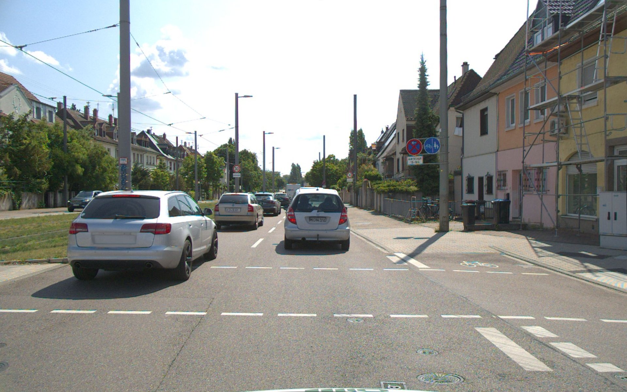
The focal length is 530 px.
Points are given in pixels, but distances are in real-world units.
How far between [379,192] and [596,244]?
22.2 m

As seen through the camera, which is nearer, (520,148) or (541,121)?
(541,121)

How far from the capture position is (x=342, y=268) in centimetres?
1093

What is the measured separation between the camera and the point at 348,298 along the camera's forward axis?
777cm

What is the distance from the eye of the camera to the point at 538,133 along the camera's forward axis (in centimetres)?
1810

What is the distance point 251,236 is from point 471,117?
17.4m

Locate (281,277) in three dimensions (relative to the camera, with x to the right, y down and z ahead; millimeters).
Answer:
(-663, 1454, 9541)

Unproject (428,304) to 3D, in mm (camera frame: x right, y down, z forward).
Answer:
(1532, 1487, 7353)

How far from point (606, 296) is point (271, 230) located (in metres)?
14.6

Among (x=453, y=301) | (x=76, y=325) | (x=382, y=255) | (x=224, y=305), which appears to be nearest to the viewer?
(x=76, y=325)

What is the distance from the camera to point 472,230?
757 inches

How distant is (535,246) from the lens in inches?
571

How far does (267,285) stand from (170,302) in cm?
186

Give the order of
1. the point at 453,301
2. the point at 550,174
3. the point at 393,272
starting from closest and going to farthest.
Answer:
the point at 453,301 < the point at 393,272 < the point at 550,174

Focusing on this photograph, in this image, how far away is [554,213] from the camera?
1994 centimetres

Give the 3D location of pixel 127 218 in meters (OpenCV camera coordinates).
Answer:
(-2.80, 0.36, 7.73)

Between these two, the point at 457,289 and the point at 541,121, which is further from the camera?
the point at 541,121

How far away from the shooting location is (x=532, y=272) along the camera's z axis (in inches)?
421

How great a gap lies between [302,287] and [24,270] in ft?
17.6

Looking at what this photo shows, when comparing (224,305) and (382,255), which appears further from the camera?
(382,255)

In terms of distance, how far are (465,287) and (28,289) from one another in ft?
22.7

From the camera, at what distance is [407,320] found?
6.49 meters

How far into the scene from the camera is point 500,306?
7268 millimetres
